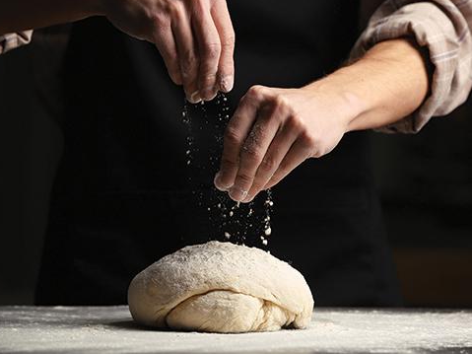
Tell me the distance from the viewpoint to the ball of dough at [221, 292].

1.60 m

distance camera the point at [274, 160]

1.61 m

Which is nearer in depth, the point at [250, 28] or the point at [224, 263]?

the point at [224, 263]

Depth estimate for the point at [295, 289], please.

1.61 m

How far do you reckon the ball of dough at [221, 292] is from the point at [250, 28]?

0.43 m

